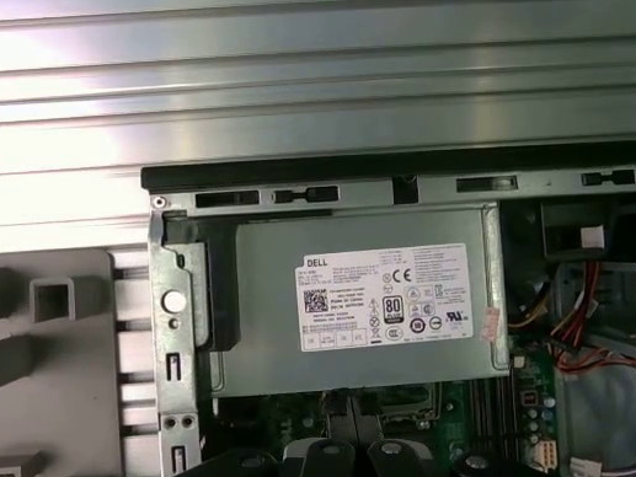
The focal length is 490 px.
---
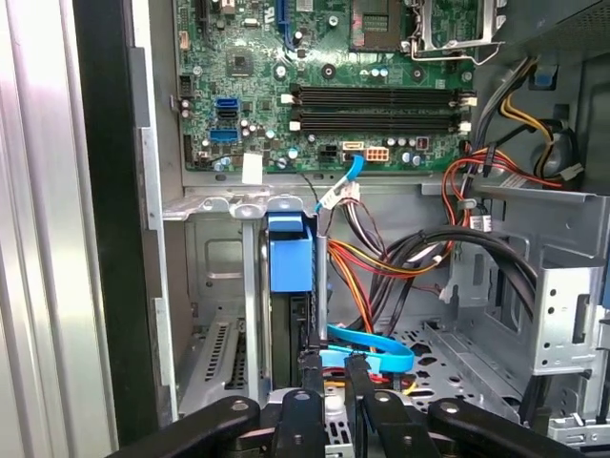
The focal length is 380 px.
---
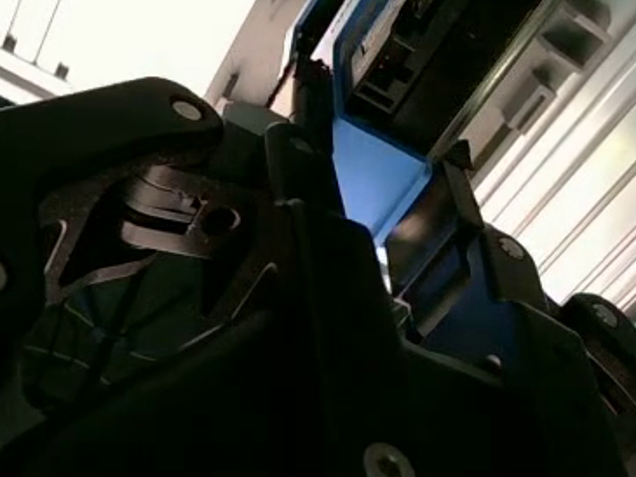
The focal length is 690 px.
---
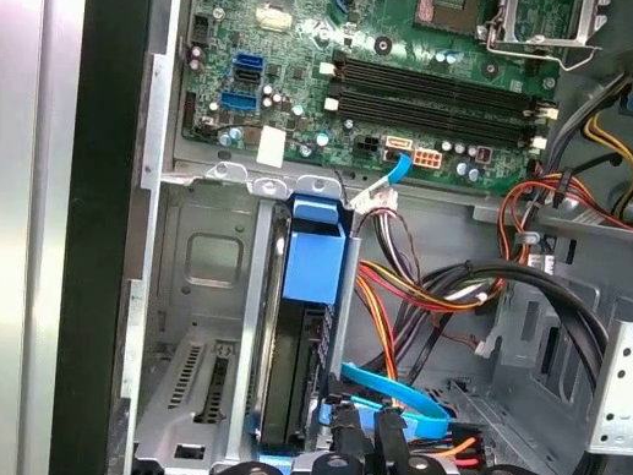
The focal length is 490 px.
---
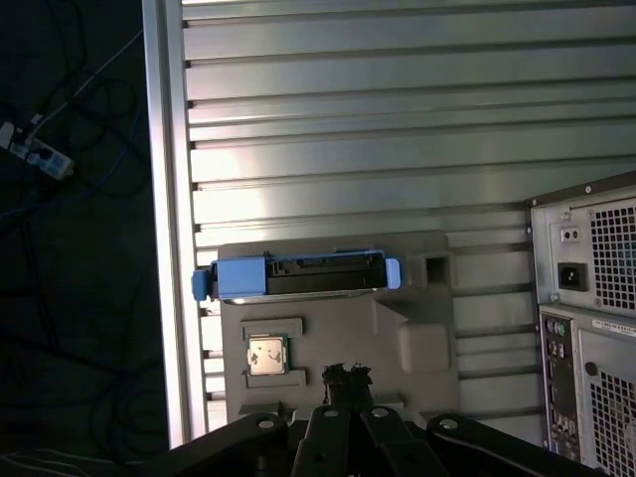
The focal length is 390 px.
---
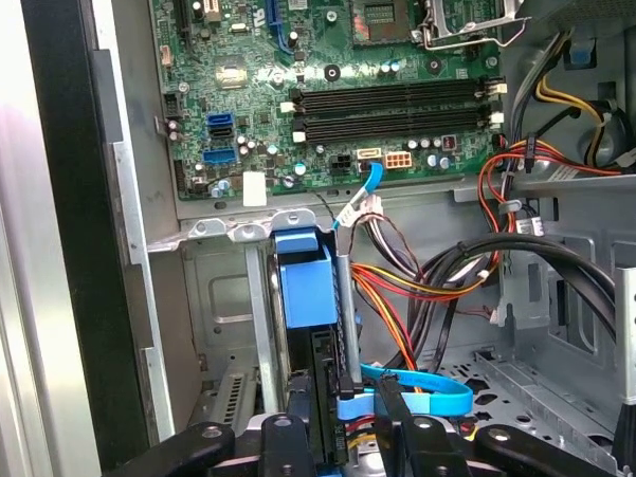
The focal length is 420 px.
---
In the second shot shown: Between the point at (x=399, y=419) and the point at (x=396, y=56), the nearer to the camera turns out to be the point at (x=399, y=419).
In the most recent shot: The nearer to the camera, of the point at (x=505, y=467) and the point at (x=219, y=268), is the point at (x=505, y=467).
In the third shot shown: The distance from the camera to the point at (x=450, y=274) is 5.0 inches.
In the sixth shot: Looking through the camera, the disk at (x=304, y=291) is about 6.9 inches away.
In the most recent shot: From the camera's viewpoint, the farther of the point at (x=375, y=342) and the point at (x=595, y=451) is the point at (x=375, y=342).
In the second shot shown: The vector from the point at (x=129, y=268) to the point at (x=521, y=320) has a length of 10.4 inches.
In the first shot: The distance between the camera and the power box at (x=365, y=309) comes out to 8.5 inches.
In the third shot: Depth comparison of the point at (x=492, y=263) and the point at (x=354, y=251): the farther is the point at (x=492, y=263).
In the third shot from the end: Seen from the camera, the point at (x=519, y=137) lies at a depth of 13.3 inches.
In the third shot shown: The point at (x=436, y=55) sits 5.4 inches from the camera.
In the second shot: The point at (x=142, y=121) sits 6.5 inches from the camera.
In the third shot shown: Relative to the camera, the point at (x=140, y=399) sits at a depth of 2.7 inches.
